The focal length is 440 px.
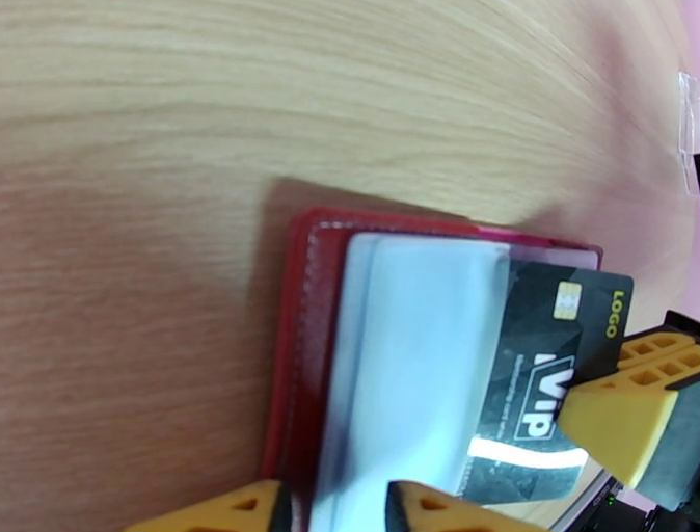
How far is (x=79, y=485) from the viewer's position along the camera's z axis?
63mm

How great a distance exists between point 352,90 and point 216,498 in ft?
0.286

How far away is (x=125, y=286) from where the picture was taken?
0.065m

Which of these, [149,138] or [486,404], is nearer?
[149,138]

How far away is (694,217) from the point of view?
17.46 inches

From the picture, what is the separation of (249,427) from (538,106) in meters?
0.130

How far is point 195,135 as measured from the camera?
0.068m

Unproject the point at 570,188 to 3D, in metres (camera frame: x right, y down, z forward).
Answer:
(0.087, -0.031, 0.153)

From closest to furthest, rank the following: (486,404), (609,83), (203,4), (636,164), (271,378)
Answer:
(203,4) < (271,378) < (486,404) < (609,83) < (636,164)

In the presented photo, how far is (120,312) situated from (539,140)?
5.20 inches

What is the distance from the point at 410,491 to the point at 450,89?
0.094 metres

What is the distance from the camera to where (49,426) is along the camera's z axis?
0.058 m

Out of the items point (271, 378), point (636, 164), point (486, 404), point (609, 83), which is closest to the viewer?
point (271, 378)

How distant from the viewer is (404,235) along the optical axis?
0.300 ft

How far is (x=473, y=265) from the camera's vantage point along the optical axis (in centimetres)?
10.7

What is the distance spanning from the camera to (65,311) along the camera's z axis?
5.9 cm

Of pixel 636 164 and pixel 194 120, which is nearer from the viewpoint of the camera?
pixel 194 120

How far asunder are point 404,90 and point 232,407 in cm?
7.8

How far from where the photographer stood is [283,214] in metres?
0.081

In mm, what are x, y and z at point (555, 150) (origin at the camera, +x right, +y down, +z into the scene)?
(74, -42, 140)

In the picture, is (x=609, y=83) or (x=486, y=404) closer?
(x=486, y=404)

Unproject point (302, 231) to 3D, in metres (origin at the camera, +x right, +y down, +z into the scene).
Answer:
(-0.009, -0.006, 0.080)

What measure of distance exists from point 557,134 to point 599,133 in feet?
0.160
